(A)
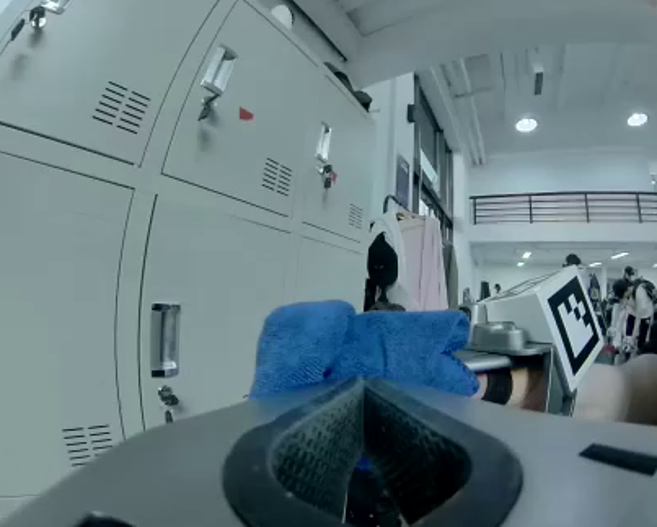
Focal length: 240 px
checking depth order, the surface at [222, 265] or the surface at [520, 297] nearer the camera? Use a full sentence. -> Comparing how far the surface at [222, 265] and the surface at [520, 297] are from the camera, the nearer is the surface at [520, 297].
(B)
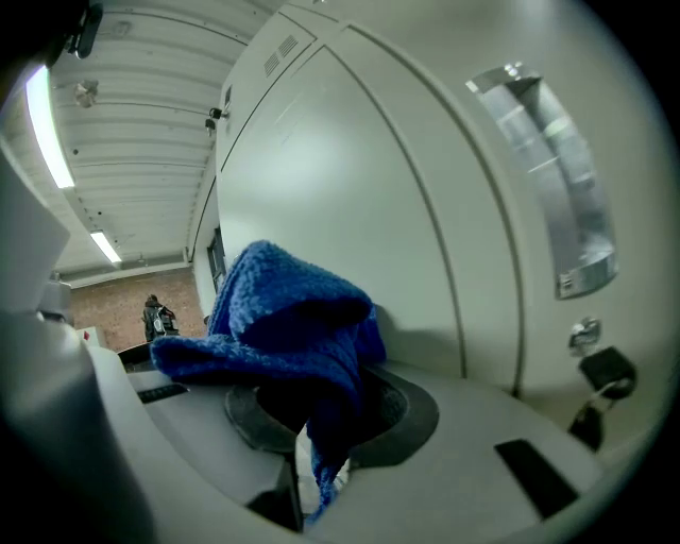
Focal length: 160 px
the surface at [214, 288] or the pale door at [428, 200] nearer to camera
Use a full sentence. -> Between the surface at [214, 288] and the pale door at [428, 200], the lens is nearest to the pale door at [428, 200].
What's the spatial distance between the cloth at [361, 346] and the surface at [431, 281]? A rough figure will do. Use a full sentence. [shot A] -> Going straight from the cloth at [361, 346] to the surface at [431, 281] covers 1340 mm.
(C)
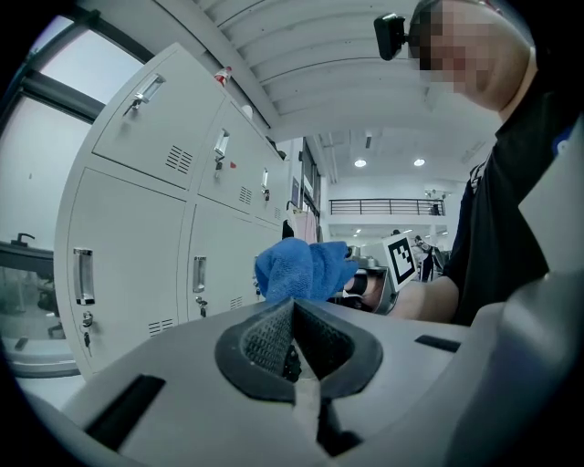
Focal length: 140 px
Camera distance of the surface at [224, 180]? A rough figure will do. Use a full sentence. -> The distance from the camera to the surface at [224, 180] is 440 mm.
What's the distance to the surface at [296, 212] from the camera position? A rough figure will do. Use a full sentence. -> Measured from the camera, the surface at [296, 212] is 1542 mm away.
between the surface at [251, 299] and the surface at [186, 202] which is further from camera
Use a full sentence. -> Of the surface at [251, 299] and the surface at [186, 202], the one farther from the camera is the surface at [251, 299].
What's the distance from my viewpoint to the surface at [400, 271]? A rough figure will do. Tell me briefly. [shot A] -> The depth of the surface at [400, 271] is 1227 mm.
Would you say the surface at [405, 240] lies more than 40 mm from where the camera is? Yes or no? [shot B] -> Yes.
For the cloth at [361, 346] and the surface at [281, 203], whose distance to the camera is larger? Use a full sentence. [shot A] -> Of the cloth at [361, 346] and the surface at [281, 203], the camera is farther from the surface at [281, 203].
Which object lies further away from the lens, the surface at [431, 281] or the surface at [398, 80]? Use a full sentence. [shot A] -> Of the surface at [431, 281] and the surface at [398, 80], the more remote from the camera is the surface at [398, 80].
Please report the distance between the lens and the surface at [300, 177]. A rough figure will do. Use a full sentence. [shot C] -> The picture puts the surface at [300, 177] at a depth of 2481 mm.
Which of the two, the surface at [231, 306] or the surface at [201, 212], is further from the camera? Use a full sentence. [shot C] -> Between the surface at [231, 306] and the surface at [201, 212], the one lying at greater depth is the surface at [231, 306].
